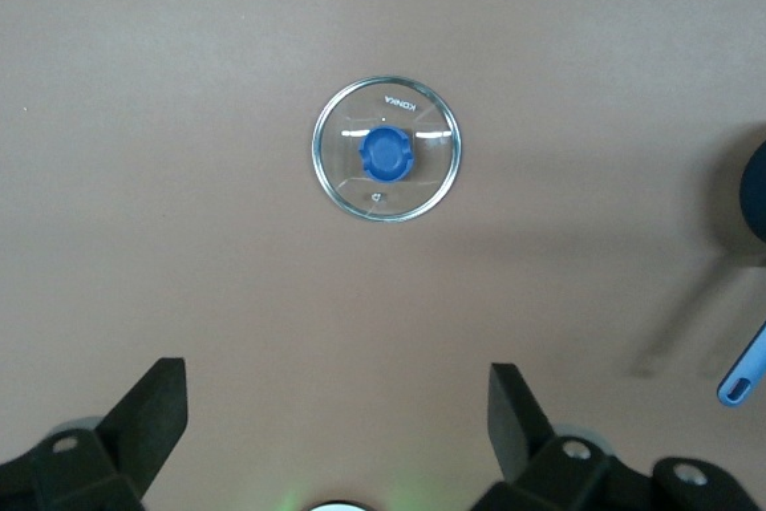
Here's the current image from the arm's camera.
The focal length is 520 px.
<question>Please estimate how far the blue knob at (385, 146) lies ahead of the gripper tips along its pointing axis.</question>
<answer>Approx. 39.7 cm</answer>
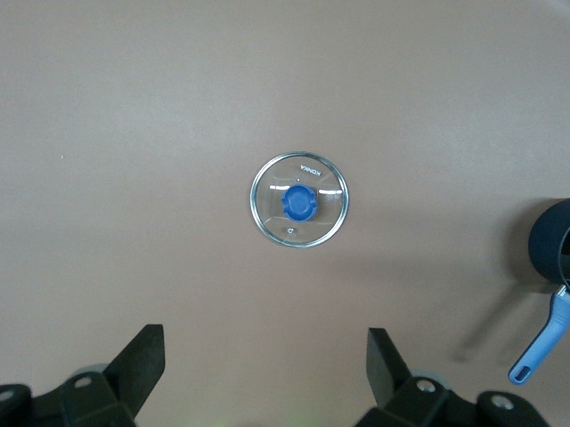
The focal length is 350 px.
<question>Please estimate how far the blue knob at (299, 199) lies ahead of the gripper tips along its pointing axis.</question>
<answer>Approx. 40.5 cm</answer>
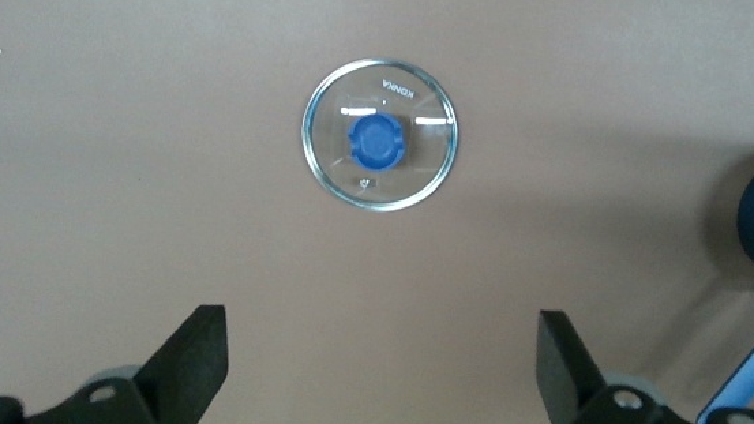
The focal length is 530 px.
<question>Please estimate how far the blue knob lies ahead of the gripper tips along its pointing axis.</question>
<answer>Approx. 38.2 cm</answer>
